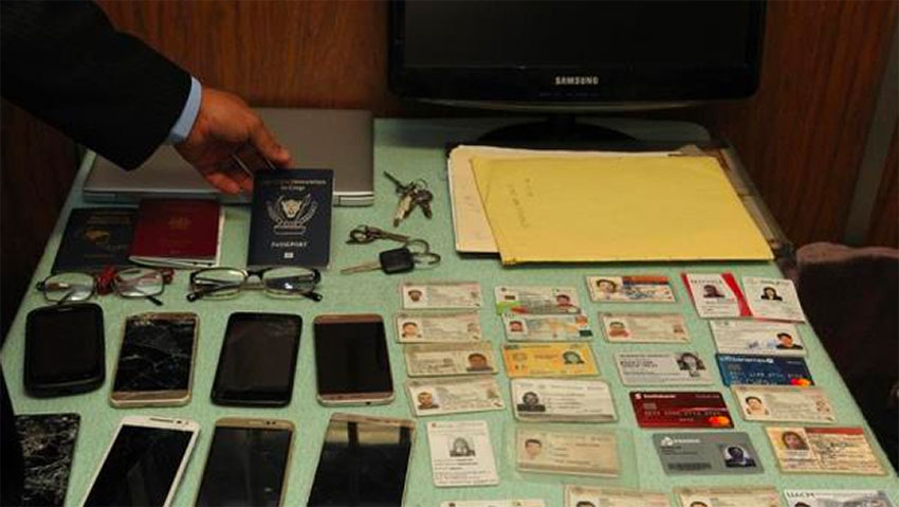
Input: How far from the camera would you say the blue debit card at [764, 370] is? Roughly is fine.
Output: It's about 1.5 m away.
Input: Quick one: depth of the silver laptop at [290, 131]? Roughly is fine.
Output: That's 1.9 m.
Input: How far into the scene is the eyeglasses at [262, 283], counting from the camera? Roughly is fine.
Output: Around 1.6 m.
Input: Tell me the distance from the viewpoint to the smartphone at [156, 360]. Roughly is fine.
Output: Its depth is about 1.5 m.
